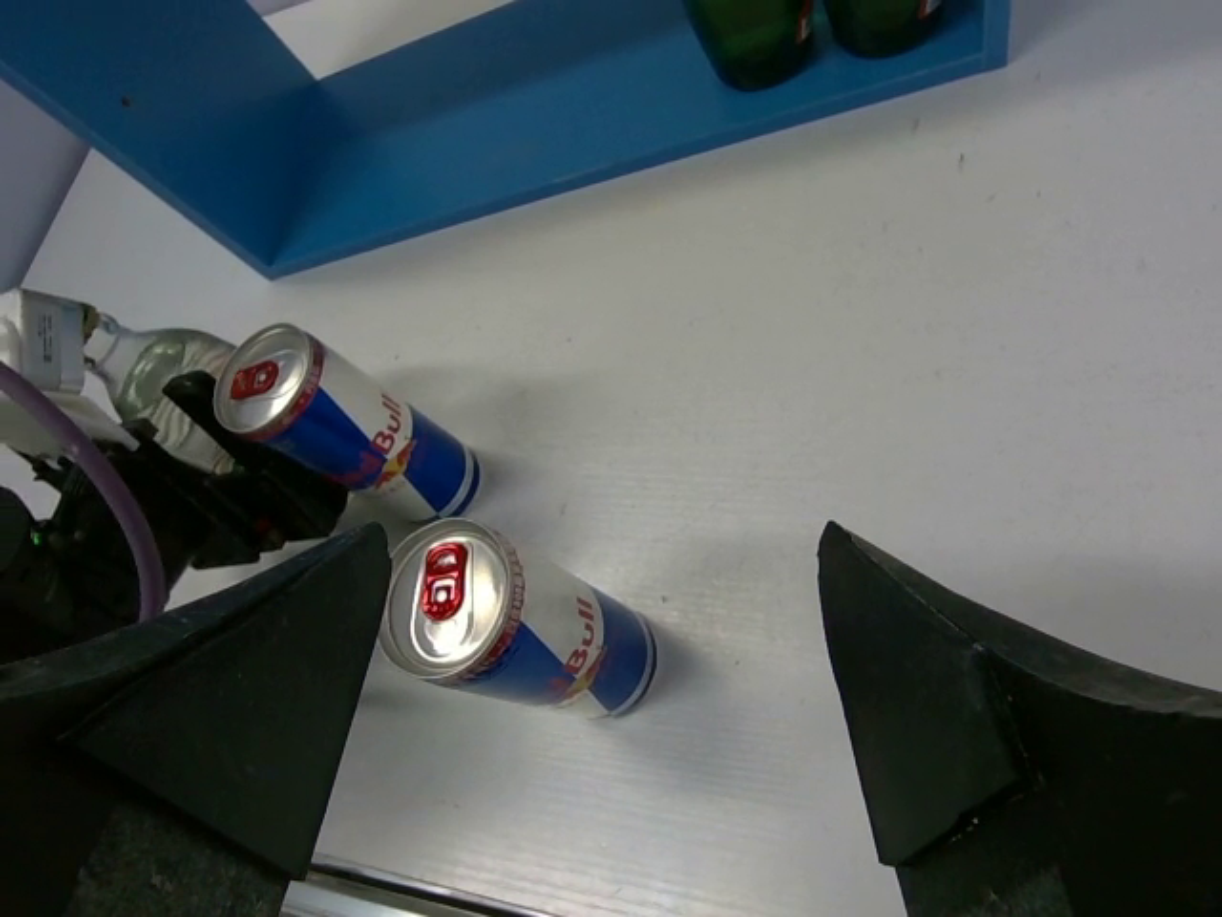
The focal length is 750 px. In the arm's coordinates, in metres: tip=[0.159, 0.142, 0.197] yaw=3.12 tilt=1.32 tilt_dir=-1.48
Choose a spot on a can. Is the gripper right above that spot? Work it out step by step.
Can: at (485, 619)
Spot straight below the gripper: (794, 675)
Gap right in the image ≈ -0.067 m
Gap up in the image ≈ 0.002 m
Image right, in the arm's axes = (cos(yaw), sin(yaw)) = (cos(3.12), sin(3.12)) = (-1.000, 0.022)
Image up, in the arm's axes = (-sin(yaw), cos(yaw)) = (-0.022, -1.000)
Move = gap right * image right + gap up * image up = -0.067 * (-1.000, 0.022) + 0.002 * (-0.022, -1.000) = (0.067, -0.003) m
New position = tip + move = (0.159, 0.142) + (0.067, -0.003) = (0.226, 0.139) m
Length of the move = sqrt(0.067^2 + (-0.003)^2) = 0.067 m
Lined up (within 0.02 m)? 0.067 >= 0.02, so no
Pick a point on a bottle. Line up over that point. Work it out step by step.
Bottle: at (757, 42)
Spot straight below the gripper: (794, 675)
Gap right in the image ≈ 0.015 m (as if seen from straight overhead; perspective puts the point's pixel left of the landing spot)
Gap up in the image ≈ 0.329 m
Image right, in the arm's axes = (cos(yaw), sin(yaw)) = (cos(3.12), sin(3.12)) = (-1.000, 0.022)
Image up, in the arm's axes = (-sin(yaw), cos(yaw)) = (-0.022, -1.000)
Move = gap right * image right + gap up * image up = 0.015 * (-1.000, 0.022) + 0.329 * (-0.022, -1.000) = (-0.022, -0.329) m
New position = tip + move = (0.159, 0.142) + (-0.022, -0.329) = (0.137, -0.187) m
Length of the move = sqrt((-0.022)^2 + (-0.329)^2) = 0.330 m
Already lined up (within 0.02 m)? 0.330 >= 0.02, so no
